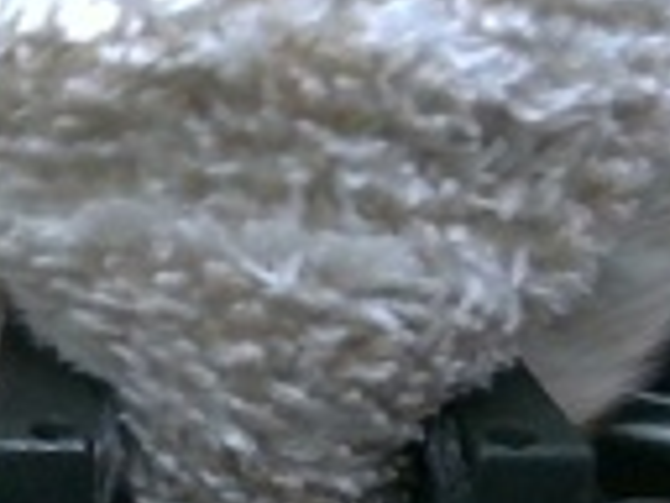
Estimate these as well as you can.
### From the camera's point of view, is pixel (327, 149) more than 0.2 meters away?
no

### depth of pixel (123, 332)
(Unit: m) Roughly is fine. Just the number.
0.08

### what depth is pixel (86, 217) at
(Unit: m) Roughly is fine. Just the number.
0.08

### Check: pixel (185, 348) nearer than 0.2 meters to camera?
yes

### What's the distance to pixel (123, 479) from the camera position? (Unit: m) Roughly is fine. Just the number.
0.08

